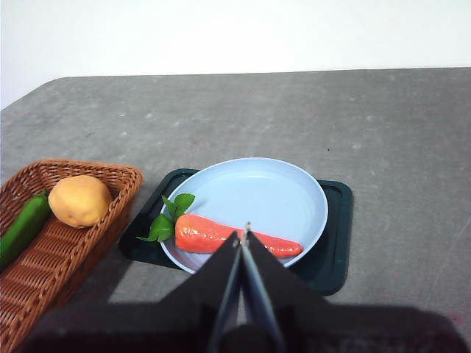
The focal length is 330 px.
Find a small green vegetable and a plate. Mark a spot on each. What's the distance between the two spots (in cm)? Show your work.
Small green vegetable: pixel (34, 212), depth ≈ 41.8 cm
Plate: pixel (267, 193), depth ≈ 43.3 cm
Offset across the image ≈ 29.4 cm
Depth offset = 43.3 - 41.8 = 1.5 cm
Straight-line distance = √(offset across the image² + depth offset²) = √(29.4² + 1.5²) = 29.4 cm
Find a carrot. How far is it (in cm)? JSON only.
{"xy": [199, 234], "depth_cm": 35.3}
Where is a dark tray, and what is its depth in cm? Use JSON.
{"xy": [322, 268], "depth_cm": 34.3}
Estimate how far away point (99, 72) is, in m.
0.90
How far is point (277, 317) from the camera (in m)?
0.07
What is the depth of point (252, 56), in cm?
74.7
